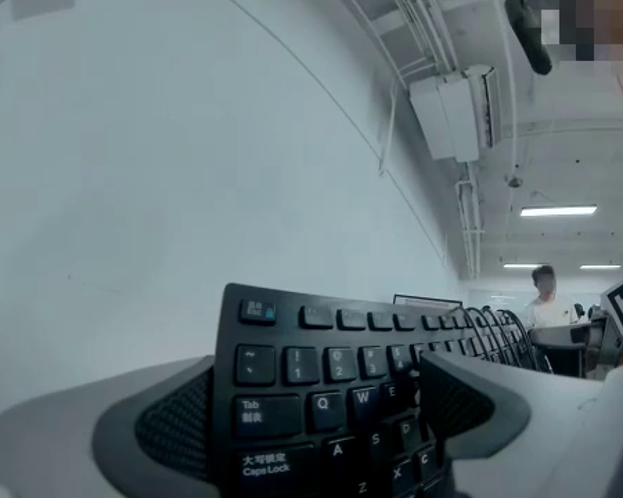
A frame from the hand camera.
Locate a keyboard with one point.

327,412

